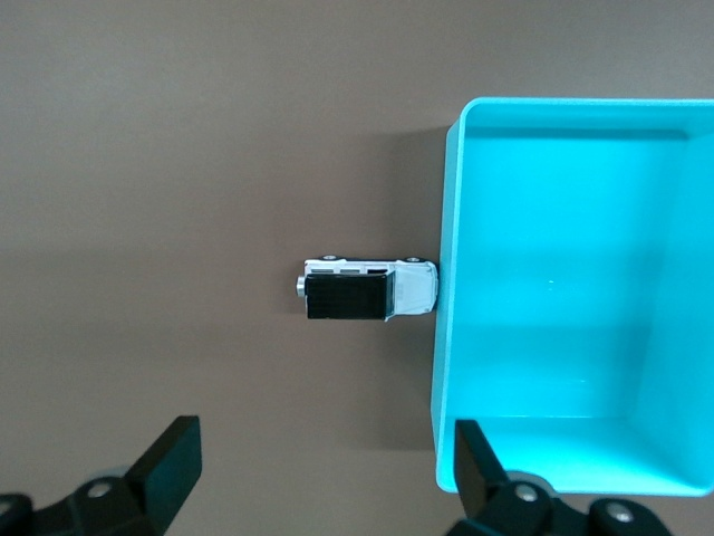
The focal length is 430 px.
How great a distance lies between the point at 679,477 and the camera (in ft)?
1.273

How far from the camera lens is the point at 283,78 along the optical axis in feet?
1.257

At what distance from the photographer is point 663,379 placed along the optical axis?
0.423 m

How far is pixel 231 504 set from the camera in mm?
495

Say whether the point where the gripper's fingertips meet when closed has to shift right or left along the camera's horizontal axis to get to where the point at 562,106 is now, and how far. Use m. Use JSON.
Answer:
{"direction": "right", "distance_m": 0.155}

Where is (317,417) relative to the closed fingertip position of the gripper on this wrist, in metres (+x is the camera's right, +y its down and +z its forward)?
(-0.035, 0.100, 0.303)

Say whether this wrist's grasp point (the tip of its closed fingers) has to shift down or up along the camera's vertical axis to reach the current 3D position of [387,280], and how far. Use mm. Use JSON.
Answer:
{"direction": "up", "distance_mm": 50}

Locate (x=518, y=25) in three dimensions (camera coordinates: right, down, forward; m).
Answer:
(0.138, -0.212, 0.371)

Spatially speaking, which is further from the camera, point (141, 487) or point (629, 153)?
point (629, 153)

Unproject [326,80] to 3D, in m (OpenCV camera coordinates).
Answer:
(-0.030, -0.168, 0.383)

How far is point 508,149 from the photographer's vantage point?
1.301 feet

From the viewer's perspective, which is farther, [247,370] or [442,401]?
[247,370]

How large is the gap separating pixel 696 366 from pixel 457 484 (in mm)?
365

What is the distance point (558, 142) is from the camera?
394 mm

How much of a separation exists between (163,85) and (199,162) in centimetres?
7.3

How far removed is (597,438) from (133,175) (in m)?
0.527

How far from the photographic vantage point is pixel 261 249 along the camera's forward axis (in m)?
0.422

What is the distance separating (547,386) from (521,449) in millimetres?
75

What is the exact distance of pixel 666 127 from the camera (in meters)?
0.382

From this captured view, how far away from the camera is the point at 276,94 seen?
387mm

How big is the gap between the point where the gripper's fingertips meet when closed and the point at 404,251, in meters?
0.276

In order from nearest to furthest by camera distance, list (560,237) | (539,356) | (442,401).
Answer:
(442,401) < (560,237) < (539,356)

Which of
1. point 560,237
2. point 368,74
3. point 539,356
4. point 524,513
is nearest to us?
point 524,513

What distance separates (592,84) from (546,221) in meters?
0.127

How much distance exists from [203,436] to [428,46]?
0.455m

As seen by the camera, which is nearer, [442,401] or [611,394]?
[442,401]

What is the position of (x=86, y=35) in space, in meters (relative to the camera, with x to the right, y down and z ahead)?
(-0.240, -0.206, 0.376)
